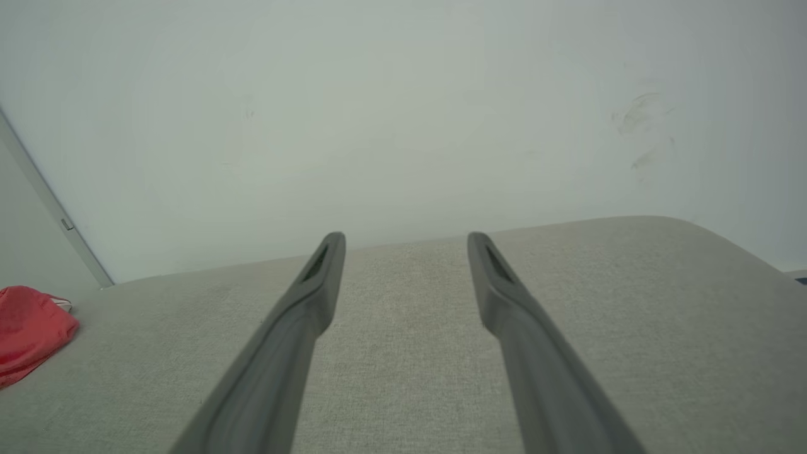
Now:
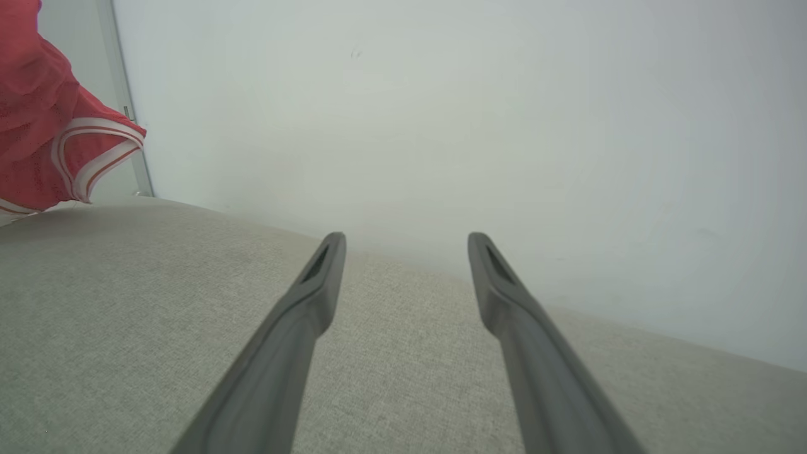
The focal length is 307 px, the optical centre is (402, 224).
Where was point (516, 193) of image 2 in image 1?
[403, 173]
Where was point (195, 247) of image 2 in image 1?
[184, 297]
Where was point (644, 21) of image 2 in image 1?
[434, 33]
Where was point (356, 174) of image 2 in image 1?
[285, 201]
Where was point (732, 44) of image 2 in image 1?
[492, 30]
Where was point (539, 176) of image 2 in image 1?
[413, 156]
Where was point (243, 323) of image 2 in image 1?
[242, 319]
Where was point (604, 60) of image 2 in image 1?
[420, 65]
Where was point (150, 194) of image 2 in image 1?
[111, 284]
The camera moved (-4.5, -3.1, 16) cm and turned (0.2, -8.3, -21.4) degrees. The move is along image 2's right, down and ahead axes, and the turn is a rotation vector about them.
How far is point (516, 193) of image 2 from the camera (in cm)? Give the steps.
Match in image 1: (403, 173)
Lens distortion: small
Without the rotation = (403, 173) rotated by (-0.2, 8.3, 21.4) degrees = (466, 186)
Shift in x = 466 - 516 = -50 px
Pixels from centre = 466 - 402 = 64 px
Depth = (focal length * move right - pixels from centre * move ahead) / shift = (307 * (-4.5) - 64 * 16) / (-50) = (-1381.5 - 1024) / (-50) = -2405.5 / (-50) = 48.1 cm
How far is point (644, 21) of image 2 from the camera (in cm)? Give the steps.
Match in image 1: (434, 33)
Lens distortion: too large to triangulate
Depth ~ 36.1 cm
